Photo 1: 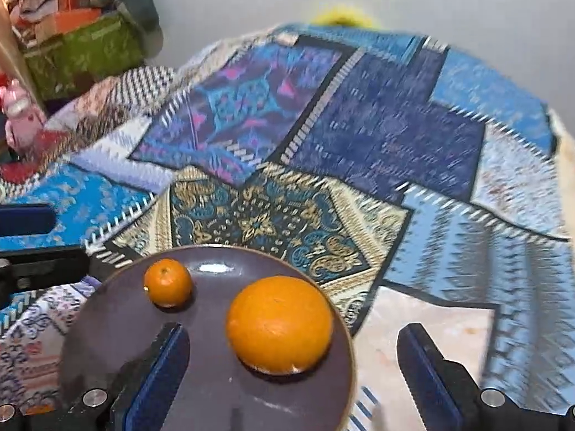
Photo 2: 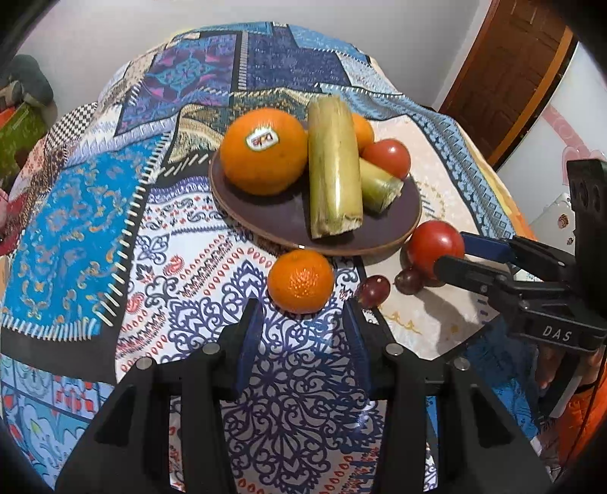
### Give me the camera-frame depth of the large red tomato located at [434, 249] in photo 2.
14.5 cm.

